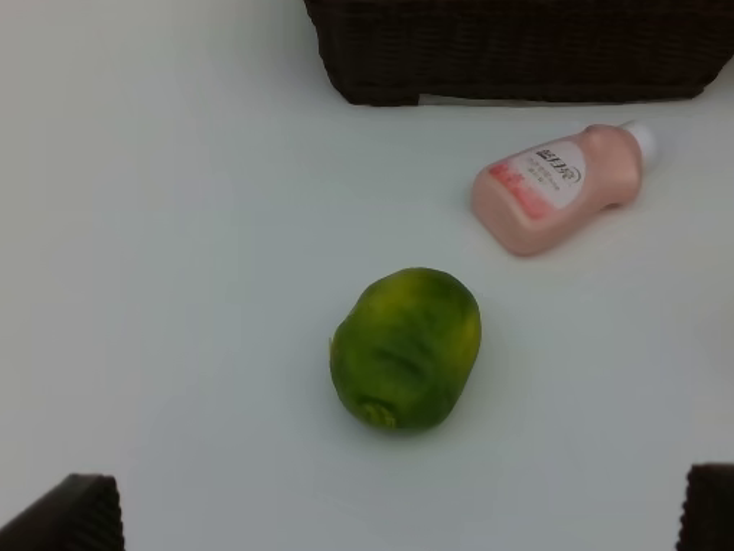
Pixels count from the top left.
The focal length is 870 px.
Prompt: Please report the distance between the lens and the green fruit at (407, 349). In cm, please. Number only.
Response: 35.6

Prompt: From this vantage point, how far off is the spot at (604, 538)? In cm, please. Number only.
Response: 36.0

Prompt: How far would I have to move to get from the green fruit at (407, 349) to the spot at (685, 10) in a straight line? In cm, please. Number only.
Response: 23.3

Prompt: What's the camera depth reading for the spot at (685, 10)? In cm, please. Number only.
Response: 44.2

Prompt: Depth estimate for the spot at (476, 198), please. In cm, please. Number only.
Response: 45.4

